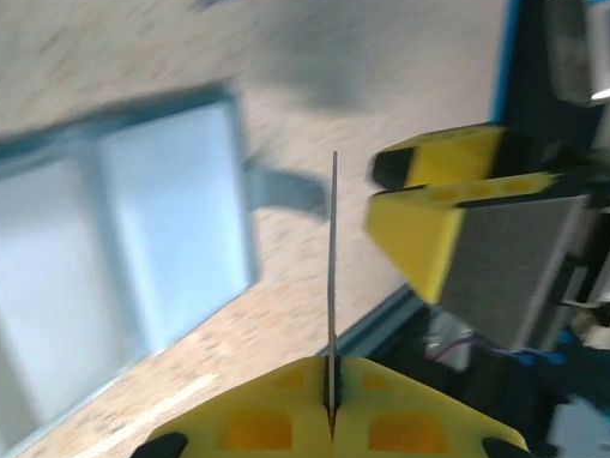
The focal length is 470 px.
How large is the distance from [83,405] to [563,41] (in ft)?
0.760

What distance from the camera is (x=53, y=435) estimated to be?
0.186 metres

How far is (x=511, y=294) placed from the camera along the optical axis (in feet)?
0.492

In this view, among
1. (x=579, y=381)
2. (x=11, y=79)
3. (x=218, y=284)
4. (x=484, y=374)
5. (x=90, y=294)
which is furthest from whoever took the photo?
(x=579, y=381)

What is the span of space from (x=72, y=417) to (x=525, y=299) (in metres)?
0.178

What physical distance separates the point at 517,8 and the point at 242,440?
0.661m

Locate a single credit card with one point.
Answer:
(331, 273)

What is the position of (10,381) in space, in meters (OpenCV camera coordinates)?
(-0.096, 0.050, 0.157)

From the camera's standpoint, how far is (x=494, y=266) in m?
0.147

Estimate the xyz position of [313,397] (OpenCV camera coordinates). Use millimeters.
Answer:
(1, 26, 74)

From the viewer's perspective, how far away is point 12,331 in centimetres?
15.4

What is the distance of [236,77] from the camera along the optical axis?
218 millimetres

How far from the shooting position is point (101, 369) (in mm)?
185

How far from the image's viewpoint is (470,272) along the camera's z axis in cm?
15.0

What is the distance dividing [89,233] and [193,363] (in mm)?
101

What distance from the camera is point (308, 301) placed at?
31.6cm

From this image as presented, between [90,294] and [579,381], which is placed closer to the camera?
[90,294]

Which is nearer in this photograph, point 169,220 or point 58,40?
point 58,40
